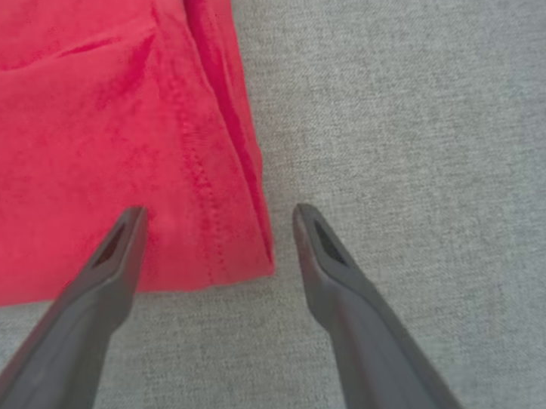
Prompt: Depth difference? the surface at 148,150 vs. the surface at 393,345. Use inches.
Response: 1.9

Prompt: Any idea how far the surface at 242,80 is from the surface at 168,78 in inches?
Response: 0.9

Prompt: Give an estimate of the distance between the surface at 336,132 and the surface at 30,204. Use inches.
Response: 4.1

Prompt: how about the surface at 229,102, is it farther than 3 in from the camera
Reply YES or NO.
Response: YES

Prompt: From the camera, how far is the surface at 242,80 in inches?
Response: 4.7

